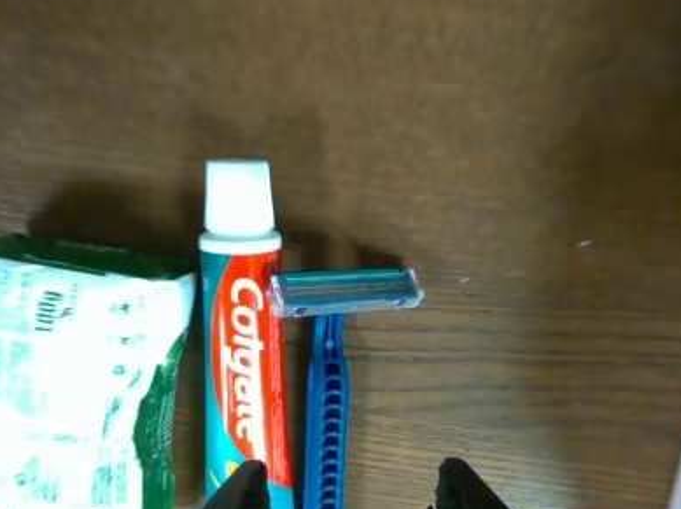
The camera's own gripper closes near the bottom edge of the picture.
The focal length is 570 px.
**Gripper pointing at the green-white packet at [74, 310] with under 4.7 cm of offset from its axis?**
nope

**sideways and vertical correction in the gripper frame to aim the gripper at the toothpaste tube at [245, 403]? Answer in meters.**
left by 0.030 m, down by 0.023 m

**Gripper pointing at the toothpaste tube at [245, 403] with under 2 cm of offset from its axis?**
nope

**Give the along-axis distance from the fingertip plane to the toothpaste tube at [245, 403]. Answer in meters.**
0.054 m

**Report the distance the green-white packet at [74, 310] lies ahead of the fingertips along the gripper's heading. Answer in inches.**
2.1 in

